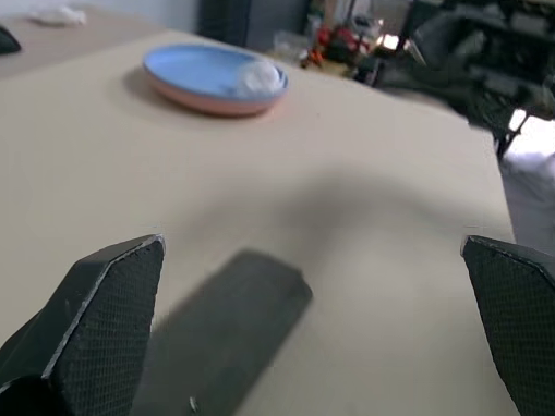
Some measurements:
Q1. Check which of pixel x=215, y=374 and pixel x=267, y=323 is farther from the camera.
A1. pixel x=267, y=323

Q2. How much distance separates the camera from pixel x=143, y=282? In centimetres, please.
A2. 8.7

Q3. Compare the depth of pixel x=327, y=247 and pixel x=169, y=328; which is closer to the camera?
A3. pixel x=169, y=328

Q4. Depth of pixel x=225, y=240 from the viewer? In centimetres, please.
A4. 32.9

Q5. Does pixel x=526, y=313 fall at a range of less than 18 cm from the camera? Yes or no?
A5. Yes.

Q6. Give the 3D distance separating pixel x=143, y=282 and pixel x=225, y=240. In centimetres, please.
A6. 24.2

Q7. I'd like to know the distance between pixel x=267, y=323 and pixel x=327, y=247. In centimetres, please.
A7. 9.9

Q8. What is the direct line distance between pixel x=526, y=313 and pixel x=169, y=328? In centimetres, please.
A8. 21.2

